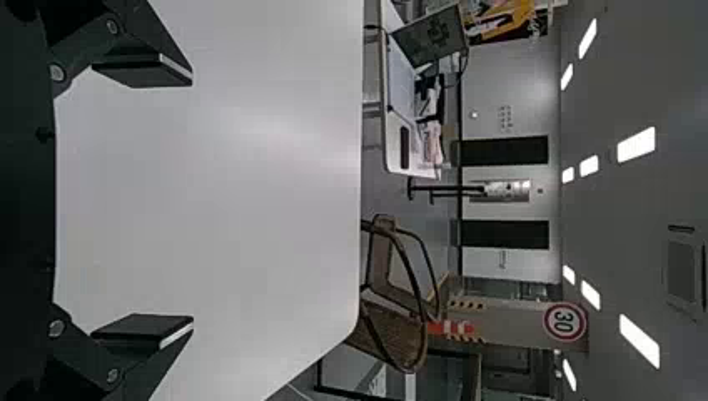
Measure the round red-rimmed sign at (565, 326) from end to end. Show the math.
Physical size ≈ 44.8 cm
Opposite edges: (565, 303), (565, 341)
Apparent size = 341 - 303 = 38 px
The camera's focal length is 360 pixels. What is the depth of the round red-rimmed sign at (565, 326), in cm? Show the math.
Distance = focal length × physical size / apparent size = 360 × 44.8 / 38 = 424.4 cm
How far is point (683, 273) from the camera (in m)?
3.369
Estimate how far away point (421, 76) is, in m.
1.536
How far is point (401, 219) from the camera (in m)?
4.583
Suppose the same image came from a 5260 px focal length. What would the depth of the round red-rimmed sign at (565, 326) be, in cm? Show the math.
Distance = focal length × physical size / apparent size = 5260 × 44.8 / 38 = 6201.3 cm
